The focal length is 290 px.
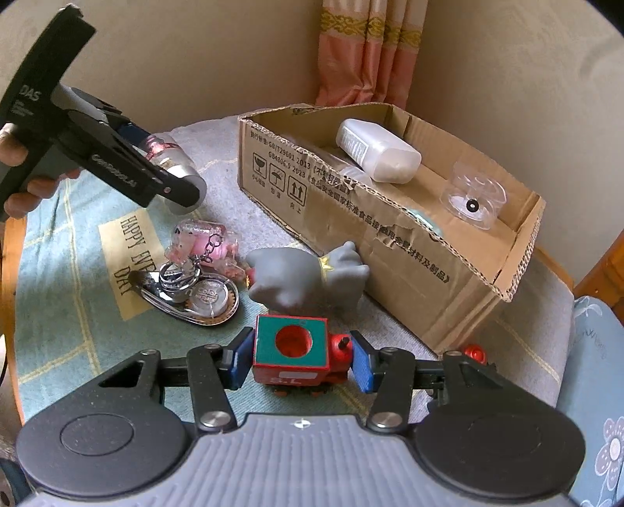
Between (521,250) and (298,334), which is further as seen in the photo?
(521,250)

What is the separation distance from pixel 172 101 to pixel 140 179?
503mm

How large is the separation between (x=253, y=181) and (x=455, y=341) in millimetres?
215

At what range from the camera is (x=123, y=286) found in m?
0.20

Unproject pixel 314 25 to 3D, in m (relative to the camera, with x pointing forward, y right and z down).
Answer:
(0.547, 0.032, -0.613)

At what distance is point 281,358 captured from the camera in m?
0.12

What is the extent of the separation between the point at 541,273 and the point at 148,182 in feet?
1.36

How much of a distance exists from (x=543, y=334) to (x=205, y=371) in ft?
1.01

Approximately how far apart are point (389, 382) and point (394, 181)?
0.880 feet

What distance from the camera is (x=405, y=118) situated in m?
0.35

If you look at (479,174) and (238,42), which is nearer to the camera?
(479,174)

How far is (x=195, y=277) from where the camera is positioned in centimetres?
19.0

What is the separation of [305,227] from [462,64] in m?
0.82

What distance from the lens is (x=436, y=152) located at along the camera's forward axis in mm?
344

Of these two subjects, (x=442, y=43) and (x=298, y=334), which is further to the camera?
(x=442, y=43)

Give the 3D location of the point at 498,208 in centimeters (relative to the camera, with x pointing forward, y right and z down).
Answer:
(26.3, 21.6, -6.5)

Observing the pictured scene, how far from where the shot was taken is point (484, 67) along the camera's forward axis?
0.55 m

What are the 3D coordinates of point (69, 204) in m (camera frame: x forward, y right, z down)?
(0.246, -0.264, -0.072)

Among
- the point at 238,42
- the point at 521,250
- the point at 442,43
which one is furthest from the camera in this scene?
the point at 442,43

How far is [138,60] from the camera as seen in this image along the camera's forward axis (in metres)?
0.39

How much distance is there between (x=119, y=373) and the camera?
0.07 meters

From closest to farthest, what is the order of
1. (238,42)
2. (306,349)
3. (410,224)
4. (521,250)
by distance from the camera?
(306,349), (410,224), (521,250), (238,42)

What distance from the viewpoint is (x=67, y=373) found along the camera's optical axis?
0.14 m
